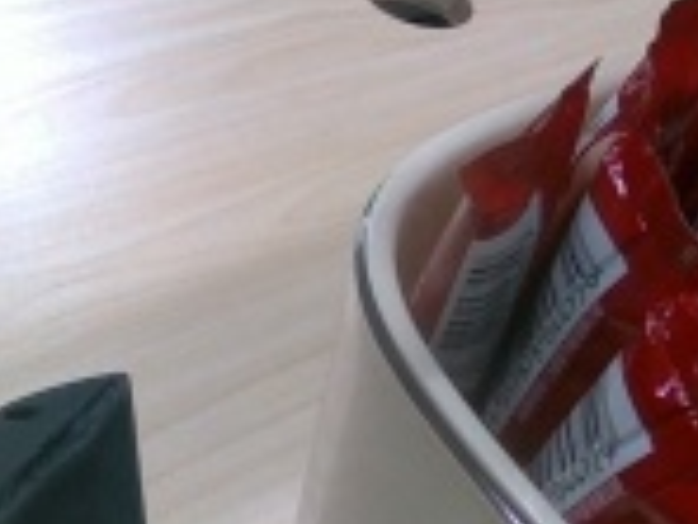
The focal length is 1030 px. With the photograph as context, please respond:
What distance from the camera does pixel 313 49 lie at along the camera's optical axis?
0.403m

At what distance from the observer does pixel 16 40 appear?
36.9 cm

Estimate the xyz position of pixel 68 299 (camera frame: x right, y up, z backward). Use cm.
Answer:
(-7.5, -1.1, -28.9)

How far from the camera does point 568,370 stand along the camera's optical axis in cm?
11.8

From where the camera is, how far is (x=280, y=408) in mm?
276

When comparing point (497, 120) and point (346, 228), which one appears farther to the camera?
point (346, 228)

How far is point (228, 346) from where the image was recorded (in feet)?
0.945

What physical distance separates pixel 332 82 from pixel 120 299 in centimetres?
13.7

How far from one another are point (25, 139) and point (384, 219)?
232mm

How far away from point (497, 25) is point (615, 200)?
348 mm

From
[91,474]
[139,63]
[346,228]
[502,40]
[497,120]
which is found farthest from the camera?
[502,40]

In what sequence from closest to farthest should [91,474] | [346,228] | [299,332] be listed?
[91,474] < [299,332] < [346,228]

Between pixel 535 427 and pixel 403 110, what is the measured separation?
27.5 cm

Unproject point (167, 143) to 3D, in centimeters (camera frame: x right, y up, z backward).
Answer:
(-5.8, 3.7, -34.6)

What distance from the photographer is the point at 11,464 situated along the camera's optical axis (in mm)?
79

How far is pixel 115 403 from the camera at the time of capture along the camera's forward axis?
93 mm

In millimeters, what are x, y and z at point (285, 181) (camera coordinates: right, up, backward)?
(-20, 26, -344)

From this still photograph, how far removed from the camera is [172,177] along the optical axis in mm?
334

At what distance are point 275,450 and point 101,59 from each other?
17.1cm

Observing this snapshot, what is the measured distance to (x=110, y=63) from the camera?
370 mm

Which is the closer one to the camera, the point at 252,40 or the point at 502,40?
the point at 252,40

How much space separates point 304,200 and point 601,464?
9.63 inches

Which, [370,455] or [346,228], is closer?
[370,455]
